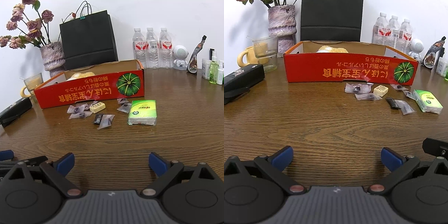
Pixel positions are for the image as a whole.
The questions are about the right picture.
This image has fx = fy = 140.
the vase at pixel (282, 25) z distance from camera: 47.1 cm
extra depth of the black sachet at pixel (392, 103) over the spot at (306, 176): 11.2 cm
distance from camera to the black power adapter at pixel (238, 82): 25.4 cm
